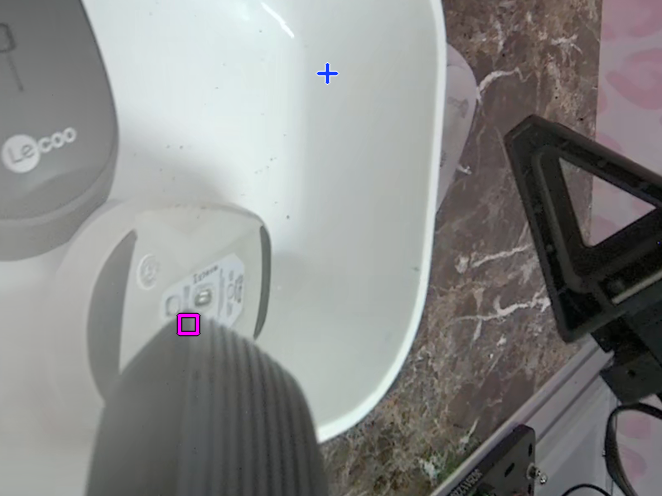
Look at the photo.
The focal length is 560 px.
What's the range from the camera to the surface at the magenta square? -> 3.3 in.
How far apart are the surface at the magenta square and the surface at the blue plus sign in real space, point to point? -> 6.8 in.
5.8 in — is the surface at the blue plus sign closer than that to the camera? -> No.
